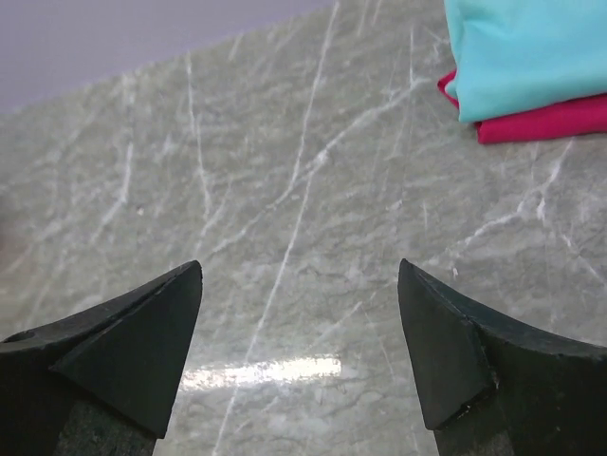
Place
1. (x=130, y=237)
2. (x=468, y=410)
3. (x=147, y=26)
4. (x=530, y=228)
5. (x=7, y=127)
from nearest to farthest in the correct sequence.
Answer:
(x=468, y=410), (x=530, y=228), (x=130, y=237), (x=147, y=26), (x=7, y=127)

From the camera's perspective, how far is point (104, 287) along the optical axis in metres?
0.418

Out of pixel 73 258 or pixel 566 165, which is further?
pixel 73 258

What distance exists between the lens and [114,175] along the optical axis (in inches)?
19.73

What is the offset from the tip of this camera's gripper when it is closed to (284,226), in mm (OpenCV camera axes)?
(-22, -18, 235)

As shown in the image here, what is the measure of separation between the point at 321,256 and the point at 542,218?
7.60 inches

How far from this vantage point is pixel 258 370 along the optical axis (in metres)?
0.325

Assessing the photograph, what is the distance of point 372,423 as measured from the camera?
0.923 ft

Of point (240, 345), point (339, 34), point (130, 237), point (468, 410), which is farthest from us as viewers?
point (339, 34)

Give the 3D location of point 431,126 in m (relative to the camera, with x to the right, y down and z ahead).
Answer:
(0.125, -0.103, 0.386)

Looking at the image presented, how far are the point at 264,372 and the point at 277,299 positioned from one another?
65 mm

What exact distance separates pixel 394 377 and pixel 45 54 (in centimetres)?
69.1

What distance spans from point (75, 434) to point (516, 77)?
37.4 cm

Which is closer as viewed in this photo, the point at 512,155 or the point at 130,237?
the point at 512,155

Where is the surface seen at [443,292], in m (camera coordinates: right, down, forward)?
(0.039, 0.020, 0.111)

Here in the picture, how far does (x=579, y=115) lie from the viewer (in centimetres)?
31.8

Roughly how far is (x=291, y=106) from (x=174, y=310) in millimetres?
382

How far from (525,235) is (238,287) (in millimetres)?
263

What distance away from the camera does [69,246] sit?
0.465m

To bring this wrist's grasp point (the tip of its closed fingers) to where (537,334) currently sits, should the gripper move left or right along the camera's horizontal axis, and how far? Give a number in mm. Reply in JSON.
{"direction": "right", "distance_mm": 54}

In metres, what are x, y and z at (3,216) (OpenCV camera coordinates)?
(-0.446, -0.015, 0.535)

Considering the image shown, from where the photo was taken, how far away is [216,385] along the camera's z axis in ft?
1.081

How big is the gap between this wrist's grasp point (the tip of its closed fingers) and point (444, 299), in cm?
6.3

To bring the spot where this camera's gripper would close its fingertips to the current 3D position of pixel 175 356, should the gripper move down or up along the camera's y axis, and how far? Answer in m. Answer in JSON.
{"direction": "down", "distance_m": 0.024}

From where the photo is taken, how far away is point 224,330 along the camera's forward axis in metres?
0.352

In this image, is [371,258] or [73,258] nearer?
[371,258]

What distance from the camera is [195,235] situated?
0.413 meters
